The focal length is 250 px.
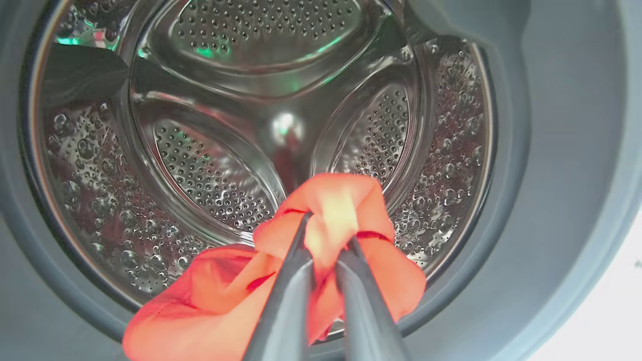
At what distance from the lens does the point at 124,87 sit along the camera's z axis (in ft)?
1.035

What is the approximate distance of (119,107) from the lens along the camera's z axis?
0.311 m

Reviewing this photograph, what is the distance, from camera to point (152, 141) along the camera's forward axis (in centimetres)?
35.3

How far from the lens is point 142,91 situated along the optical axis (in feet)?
1.080

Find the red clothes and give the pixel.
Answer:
(210, 296)

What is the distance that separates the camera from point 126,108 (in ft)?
1.053

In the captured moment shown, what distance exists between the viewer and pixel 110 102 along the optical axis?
295mm

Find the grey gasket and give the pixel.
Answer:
(526, 175)
